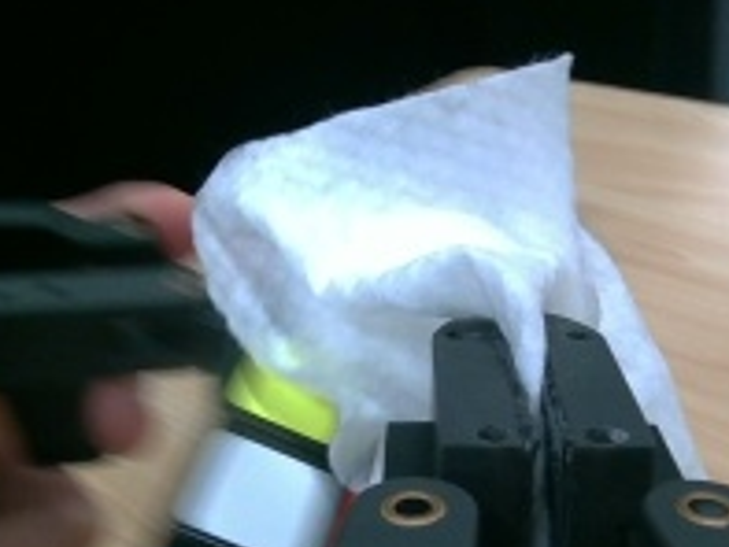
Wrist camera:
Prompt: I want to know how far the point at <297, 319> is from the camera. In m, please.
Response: 0.130 metres

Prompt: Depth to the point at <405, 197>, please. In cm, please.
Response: 12.8 centimetres

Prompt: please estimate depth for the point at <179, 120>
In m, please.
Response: 1.001 metres

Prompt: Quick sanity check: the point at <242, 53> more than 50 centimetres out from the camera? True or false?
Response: true

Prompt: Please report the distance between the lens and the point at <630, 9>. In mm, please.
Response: 1339 millimetres

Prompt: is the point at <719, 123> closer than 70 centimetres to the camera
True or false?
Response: true

